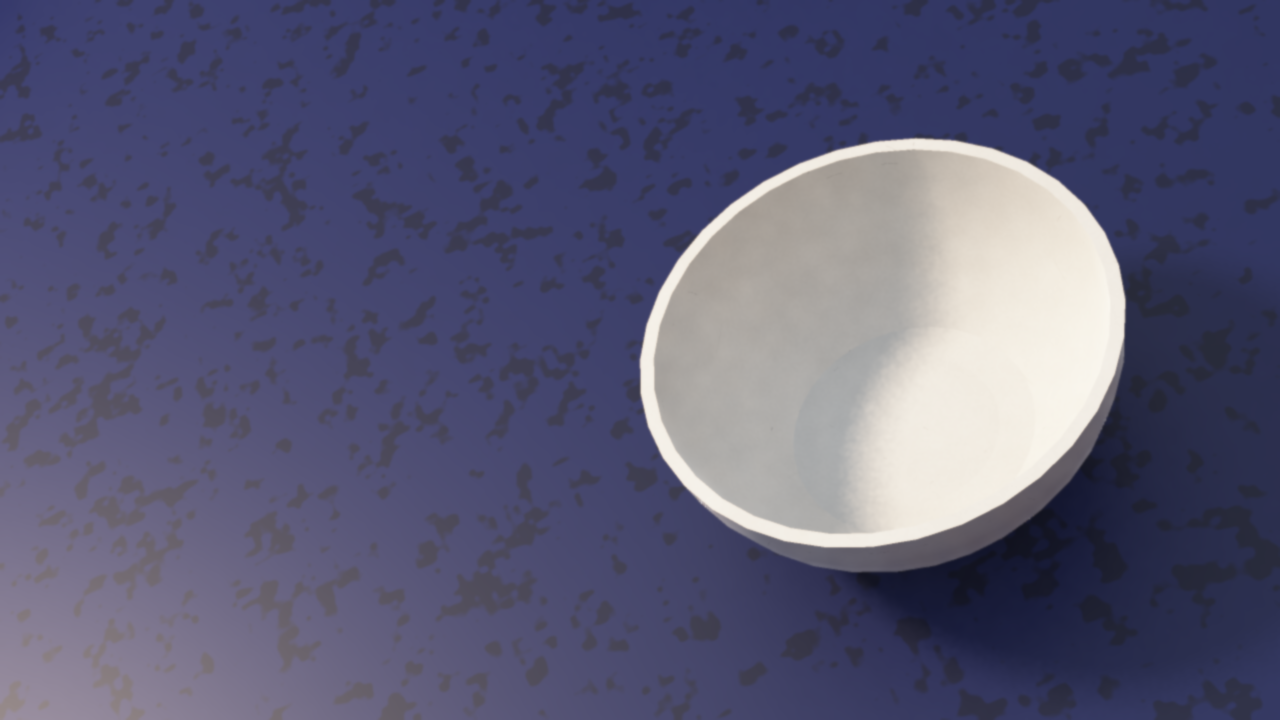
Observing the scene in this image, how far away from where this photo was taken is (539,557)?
0.483 m

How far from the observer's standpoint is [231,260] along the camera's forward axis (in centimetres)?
57.2

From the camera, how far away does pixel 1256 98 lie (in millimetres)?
493

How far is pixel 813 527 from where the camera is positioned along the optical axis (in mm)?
452

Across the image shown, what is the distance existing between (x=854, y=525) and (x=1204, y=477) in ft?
0.250

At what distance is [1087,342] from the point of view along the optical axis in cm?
44.4

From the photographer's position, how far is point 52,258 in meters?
0.596

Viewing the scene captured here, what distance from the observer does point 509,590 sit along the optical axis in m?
0.481

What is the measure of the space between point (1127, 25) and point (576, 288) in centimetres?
15.5

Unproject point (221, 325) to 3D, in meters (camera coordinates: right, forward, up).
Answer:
(-0.114, 0.559, 0.009)

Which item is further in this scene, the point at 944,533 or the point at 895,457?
the point at 895,457

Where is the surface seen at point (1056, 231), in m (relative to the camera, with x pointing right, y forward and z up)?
(0.091, 0.448, 0.028)

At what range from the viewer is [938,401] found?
0.468 m

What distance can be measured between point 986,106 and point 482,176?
138 mm

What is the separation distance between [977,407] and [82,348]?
0.841 feet

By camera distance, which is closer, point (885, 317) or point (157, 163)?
point (885, 317)

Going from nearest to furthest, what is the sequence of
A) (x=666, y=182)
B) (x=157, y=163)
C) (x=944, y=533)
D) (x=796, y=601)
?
(x=944, y=533), (x=796, y=601), (x=666, y=182), (x=157, y=163)
